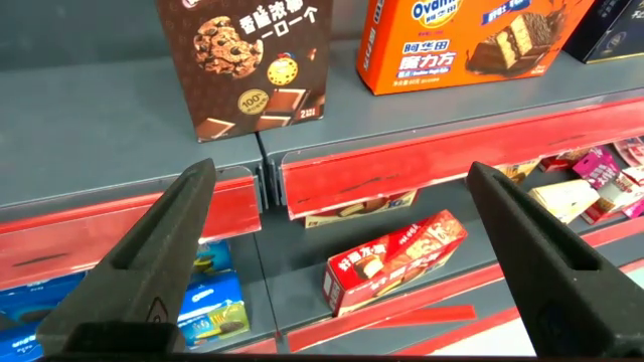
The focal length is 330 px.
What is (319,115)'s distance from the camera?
0.721 feet

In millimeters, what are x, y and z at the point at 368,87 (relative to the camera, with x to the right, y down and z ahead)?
(36, -70, 249)

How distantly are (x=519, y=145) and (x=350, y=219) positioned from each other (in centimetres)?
29.0

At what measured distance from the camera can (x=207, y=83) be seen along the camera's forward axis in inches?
7.08

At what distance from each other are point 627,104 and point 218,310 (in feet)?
1.396

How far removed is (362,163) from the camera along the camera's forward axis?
217 mm

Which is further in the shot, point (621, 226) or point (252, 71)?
point (621, 226)

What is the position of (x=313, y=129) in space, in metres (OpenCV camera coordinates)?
(-0.005, -0.034, 0.217)

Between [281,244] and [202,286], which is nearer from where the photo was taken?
[202,286]

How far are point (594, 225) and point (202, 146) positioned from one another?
672mm

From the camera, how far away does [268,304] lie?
43.1cm

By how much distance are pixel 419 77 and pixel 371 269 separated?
0.758 ft

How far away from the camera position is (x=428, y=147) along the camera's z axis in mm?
225

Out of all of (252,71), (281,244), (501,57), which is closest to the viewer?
(252,71)

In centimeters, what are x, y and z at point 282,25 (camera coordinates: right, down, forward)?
(-2.0, -8.1, 17.0)

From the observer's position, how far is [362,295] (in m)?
0.402

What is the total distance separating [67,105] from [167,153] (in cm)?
9.4

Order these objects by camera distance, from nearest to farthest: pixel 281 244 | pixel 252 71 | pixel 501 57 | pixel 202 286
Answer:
pixel 252 71 → pixel 501 57 → pixel 202 286 → pixel 281 244

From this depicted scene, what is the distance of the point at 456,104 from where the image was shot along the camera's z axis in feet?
0.792

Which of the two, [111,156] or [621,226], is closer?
[111,156]

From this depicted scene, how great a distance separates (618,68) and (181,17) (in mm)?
353

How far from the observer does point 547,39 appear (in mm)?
244

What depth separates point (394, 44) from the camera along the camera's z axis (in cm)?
21.2
